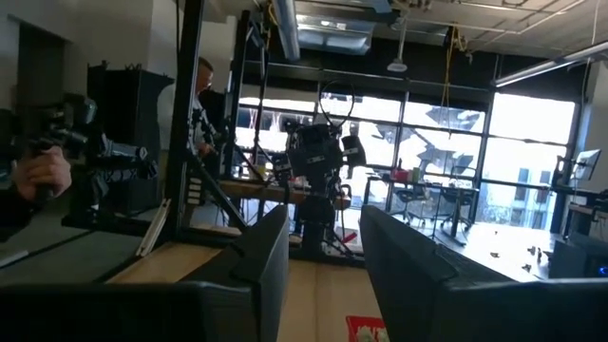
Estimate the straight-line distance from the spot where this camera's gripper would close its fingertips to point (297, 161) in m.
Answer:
0.507

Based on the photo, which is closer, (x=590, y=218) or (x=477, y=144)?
(x=590, y=218)

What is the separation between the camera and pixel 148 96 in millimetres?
3506

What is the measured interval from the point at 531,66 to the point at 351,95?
2475mm

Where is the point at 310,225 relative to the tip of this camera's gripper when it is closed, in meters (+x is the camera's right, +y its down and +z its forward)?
(0.010, 0.123, 0.665)

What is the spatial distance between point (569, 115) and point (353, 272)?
4.934m

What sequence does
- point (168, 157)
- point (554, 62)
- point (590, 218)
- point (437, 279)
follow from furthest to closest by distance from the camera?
point (554, 62)
point (590, 218)
point (168, 157)
point (437, 279)

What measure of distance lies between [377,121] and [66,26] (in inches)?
156.16

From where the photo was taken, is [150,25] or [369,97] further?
[369,97]

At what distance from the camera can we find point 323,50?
182.18 inches

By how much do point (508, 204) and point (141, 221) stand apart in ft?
15.463

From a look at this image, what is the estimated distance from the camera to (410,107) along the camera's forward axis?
4.465 m

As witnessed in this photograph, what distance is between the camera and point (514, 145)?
424.0 centimetres

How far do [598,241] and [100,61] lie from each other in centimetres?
549.2

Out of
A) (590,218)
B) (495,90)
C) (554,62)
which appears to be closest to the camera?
(590,218)

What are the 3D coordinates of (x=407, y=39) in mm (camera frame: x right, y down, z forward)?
(1532, -1887, 4497)

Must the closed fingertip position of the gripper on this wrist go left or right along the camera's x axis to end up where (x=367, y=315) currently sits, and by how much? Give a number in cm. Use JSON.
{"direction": "right", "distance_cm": 10.3}

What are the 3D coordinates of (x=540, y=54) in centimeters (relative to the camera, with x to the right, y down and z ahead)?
(326.9, -156.8, 420.8)

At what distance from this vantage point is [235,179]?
1.970 metres

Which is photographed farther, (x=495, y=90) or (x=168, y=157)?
(x=495, y=90)

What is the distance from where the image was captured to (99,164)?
0.773 m

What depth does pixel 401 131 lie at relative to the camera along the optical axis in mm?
4458

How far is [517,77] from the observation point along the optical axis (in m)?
4.203

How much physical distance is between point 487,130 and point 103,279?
4.828 m

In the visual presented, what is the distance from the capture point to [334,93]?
455.6 centimetres

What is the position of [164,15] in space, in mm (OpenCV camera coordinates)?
(-1643, -1836, 3685)

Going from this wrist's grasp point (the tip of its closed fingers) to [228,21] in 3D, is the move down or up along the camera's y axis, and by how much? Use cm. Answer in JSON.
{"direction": "up", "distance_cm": 177.9}
